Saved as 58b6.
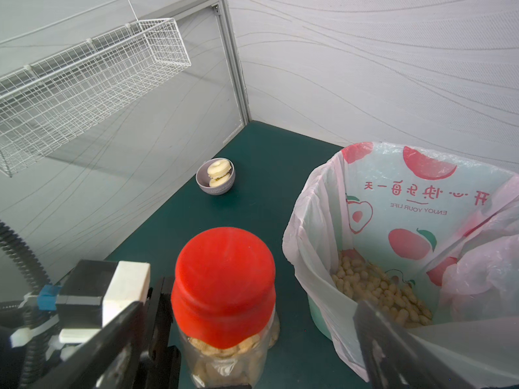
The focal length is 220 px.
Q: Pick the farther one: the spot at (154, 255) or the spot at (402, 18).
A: It would be the spot at (154, 255).
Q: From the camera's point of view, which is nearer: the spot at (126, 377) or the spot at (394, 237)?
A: The spot at (126, 377), it seems.
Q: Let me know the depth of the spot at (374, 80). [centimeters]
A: I'd estimate 54.6 cm.
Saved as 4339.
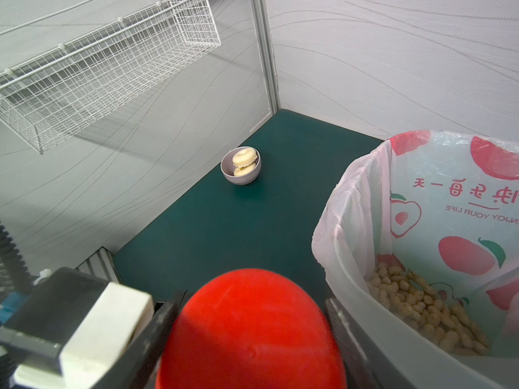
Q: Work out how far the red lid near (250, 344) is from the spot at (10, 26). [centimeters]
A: Estimated: 59.7 cm.
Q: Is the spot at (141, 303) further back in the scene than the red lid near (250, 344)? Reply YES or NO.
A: YES
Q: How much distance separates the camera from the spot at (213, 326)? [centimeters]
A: It's 8.1 cm away.
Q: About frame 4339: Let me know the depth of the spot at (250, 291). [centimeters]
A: About 9.0 cm from the camera.
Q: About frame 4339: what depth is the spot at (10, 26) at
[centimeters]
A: About 34.7 cm from the camera.
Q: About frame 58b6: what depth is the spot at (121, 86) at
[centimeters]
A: About 51.8 cm from the camera.
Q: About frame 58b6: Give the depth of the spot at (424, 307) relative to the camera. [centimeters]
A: Looks like 34.5 cm.
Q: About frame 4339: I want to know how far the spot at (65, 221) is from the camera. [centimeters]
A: About 52.8 cm from the camera.
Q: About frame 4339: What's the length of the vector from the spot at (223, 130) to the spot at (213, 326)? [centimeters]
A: Around 73.4 cm.
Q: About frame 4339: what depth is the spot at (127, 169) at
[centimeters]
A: Depth: 58.3 cm.
